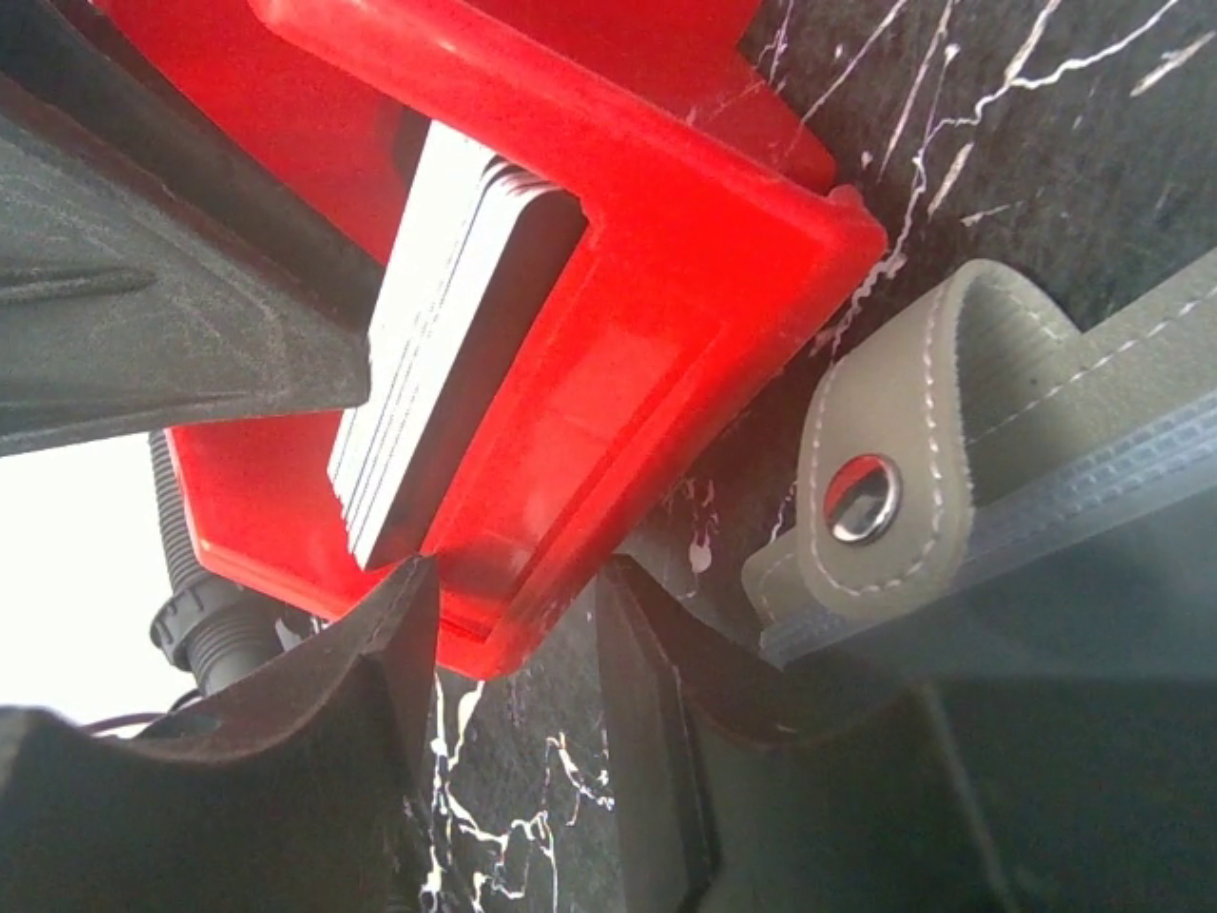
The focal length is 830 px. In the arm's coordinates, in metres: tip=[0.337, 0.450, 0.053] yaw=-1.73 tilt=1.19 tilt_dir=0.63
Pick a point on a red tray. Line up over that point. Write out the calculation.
Red tray: pixel (605, 90)
Where the gripper would land: (515, 570)
Error right in the image ≈ 0.048 m
Error up in the image ≈ 0.068 m
Image right, in the arm's axes = (cos(yaw), sin(yaw)) = (cos(-1.73), sin(-1.73)) = (-0.159, -0.987)
Image up, in the arm's axes = (-sin(yaw), cos(yaw)) = (0.987, -0.159)
Move = error right · image right + error up · image up = 0.048 · (-0.159, -0.987) + 0.068 · (0.987, -0.159) = (0.059, -0.058) m
New position = tip + move = (0.337, 0.450) + (0.059, -0.058) = (0.396, 0.392) m
Distance to move = √(0.059² + (-0.058)²) = 0.083 m
Lined up before the move (within 0.02 m)? 0.083 ≥ 0.02, so no
